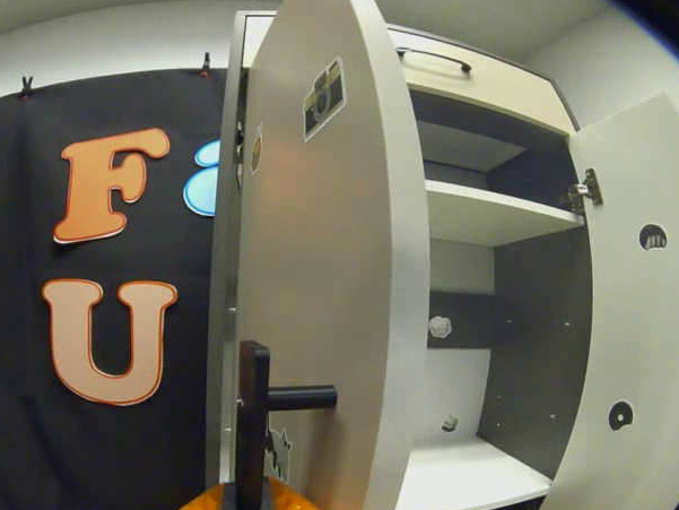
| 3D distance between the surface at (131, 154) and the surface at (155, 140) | 3 cm |
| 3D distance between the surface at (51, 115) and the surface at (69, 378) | 37 cm |
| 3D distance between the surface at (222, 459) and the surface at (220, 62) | 49 cm |
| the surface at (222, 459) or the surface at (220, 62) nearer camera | The surface at (222, 459) |
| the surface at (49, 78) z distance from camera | 32 cm |
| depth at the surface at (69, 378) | 28 cm |
